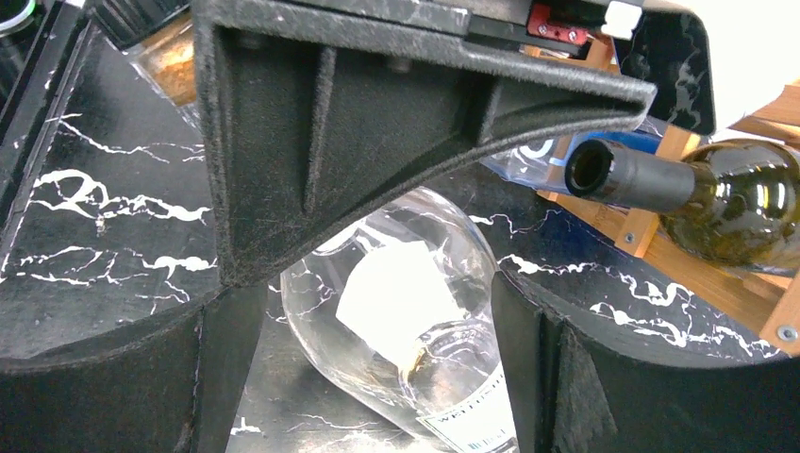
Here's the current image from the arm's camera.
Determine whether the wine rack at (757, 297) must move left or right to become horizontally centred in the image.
Left.
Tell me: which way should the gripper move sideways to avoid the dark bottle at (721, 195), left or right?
Left.
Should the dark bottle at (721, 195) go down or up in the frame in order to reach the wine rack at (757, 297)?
Down.
